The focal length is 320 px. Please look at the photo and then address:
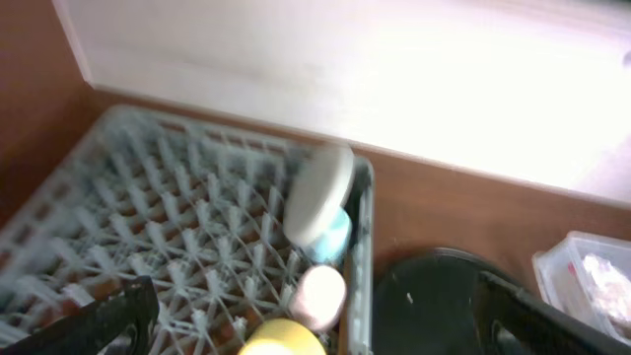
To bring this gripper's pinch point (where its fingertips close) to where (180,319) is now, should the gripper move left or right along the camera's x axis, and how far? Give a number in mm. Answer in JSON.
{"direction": "left", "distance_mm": 196}

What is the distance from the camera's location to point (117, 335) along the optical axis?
0.078 metres

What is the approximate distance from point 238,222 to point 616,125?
2.581 ft

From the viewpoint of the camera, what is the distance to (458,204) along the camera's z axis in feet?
2.344

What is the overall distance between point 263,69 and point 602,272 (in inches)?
29.76

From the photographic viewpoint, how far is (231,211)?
0.578 metres

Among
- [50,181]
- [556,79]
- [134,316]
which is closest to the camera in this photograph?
[134,316]

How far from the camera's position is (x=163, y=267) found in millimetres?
504

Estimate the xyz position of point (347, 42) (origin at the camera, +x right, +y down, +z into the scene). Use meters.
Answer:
(0.059, -0.256, 0.604)

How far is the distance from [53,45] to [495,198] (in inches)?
39.71

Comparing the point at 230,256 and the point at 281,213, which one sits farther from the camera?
the point at 281,213

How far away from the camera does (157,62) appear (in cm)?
69.2

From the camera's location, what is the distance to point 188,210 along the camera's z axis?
0.574 m

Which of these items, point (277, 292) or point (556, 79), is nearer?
point (277, 292)

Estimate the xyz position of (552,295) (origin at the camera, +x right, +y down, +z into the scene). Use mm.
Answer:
(438, 217, 587)

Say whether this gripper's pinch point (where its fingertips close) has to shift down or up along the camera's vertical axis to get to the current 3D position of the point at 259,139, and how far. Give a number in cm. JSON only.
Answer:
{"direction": "up", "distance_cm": 10.9}

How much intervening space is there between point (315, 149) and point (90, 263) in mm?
416

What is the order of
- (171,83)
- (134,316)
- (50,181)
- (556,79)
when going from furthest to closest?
(171,83) → (556,79) → (50,181) → (134,316)

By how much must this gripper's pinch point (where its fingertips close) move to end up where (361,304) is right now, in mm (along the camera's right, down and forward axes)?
(64, 143, 354)

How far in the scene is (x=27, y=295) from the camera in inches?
16.90

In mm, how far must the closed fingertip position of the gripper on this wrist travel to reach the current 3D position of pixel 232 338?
434

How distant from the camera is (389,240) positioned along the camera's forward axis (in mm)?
623

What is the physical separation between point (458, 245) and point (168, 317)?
0.539 metres

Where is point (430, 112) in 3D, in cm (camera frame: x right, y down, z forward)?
(24.7, -14.2, 69.2)

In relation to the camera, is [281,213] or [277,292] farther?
[281,213]

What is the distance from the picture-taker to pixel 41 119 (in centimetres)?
64.8

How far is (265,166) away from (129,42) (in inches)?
15.24
